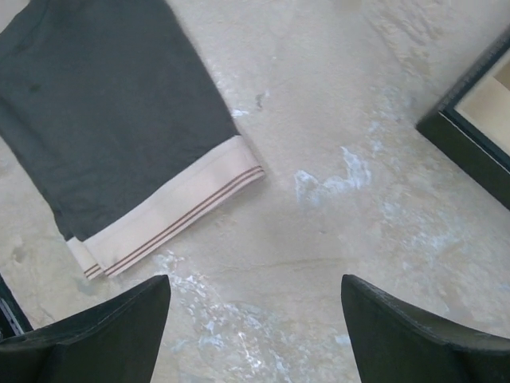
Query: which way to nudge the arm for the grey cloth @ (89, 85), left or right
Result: left
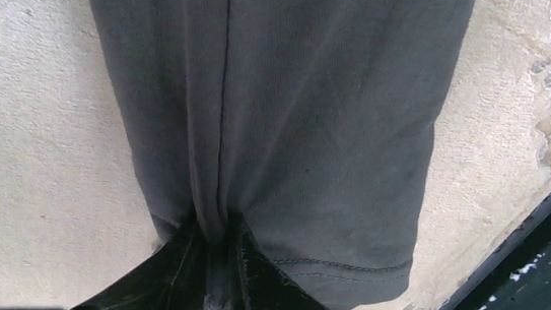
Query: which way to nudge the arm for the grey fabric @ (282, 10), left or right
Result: right
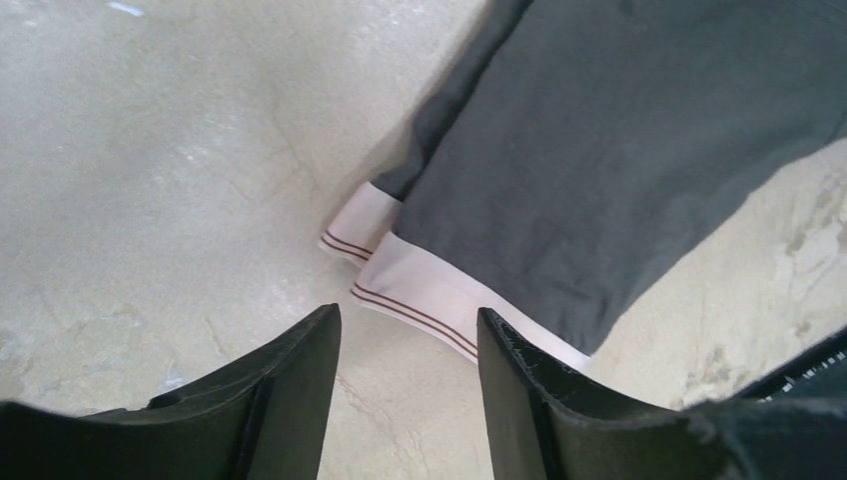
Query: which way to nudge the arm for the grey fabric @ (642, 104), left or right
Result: right
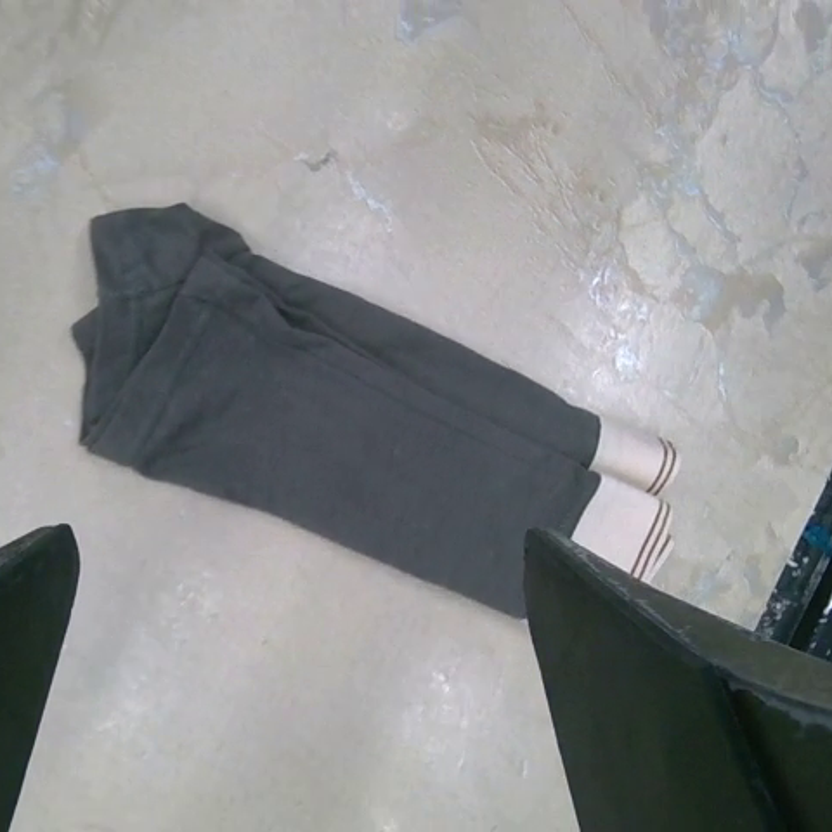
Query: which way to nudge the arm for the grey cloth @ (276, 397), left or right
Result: left
